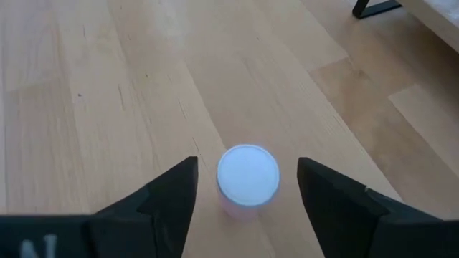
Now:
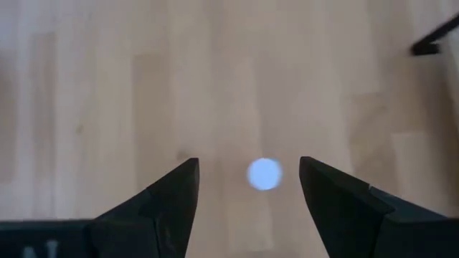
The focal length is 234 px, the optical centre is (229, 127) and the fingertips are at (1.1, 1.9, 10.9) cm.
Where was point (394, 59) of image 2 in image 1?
[341, 26]
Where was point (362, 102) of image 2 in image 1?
[332, 71]
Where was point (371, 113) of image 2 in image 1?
[349, 80]
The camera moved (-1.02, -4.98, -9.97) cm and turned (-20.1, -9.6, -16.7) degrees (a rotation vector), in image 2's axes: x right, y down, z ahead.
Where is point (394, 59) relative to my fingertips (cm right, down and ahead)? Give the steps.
Match in image 1: (341, 26)
Lens distortion: small
With the camera's turn undone = (341, 26) rotated by (20.1, 9.6, 16.7) degrees = (481, -53)
Disparity in y = -53 − 59 = -112 px
Pixels from centre = -53 − 127 = -180 px
Depth = (focal length × move down − pixels from centre × move ahead) ÷ disparity = (234 × (-4.98) − (-180) × (-9.97)) ÷ (-112) = (-1165.32 − 1794.6) ÷ (-112) = -2959.92 ÷ (-112) = 26.4 cm
Right of the camera ≈ 18.8 cm
Down from the camera ≈ -7.8 cm
From the fingertips = (right, down, depth) − fingertips = (18.8, -7.8, 26.4) − (1.1, 1.9, 10.9) = (17.7, -9.7, 15.5) cm
If I closed now, would that point be between the fingertips? no
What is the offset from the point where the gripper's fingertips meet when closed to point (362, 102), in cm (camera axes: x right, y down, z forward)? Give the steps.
Match in image 1: (332, 71)
Lens distortion: small
With the camera's turn undone = (332, 71) rotated by (20.1, 9.6, 16.7) degrees = (432, 11)
Disparity in y = 11 − 102 = -91 px
Pixels from centre = 11 − 127 = -116 px
Depth = (focal length × move down − pixels from centre × move ahead) ÷ disparity = (234 × (-4.98) − (-116) × (-9.97)) ÷ (-91) = (-1165.32 − 1156.52) ÷ (-91) = -2321.84 ÷ (-91) = 25.5 cm
Right of the camera ≈ 14.6 cm
Down from the camera ≈ -2.8 cm
From the fingertips = (right, down, depth) − fingertips = (14.6, -2.8, 25.5) − (1.1, 1.9, 10.9) = (13.5, -4.7, 14.6) cm
If I closed now, would that point be between the fingertips? no
